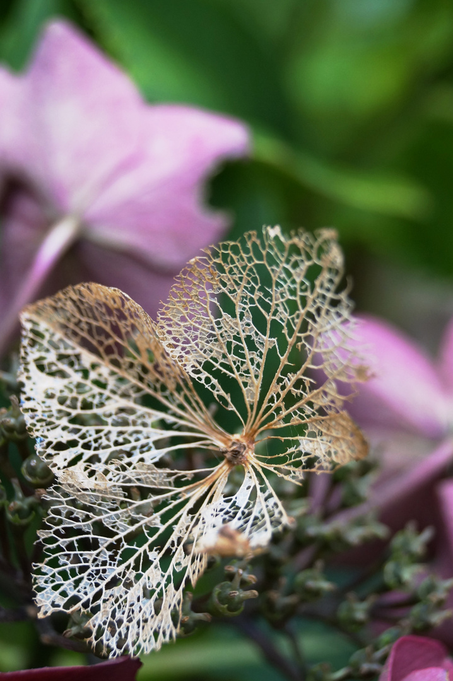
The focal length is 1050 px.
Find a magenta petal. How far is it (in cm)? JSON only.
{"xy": [76, 118], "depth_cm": 11.0}
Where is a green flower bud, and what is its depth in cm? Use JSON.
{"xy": [229, 599], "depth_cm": 7.6}
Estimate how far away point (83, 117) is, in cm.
11.1
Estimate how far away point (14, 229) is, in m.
0.12
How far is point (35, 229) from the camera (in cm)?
11.7
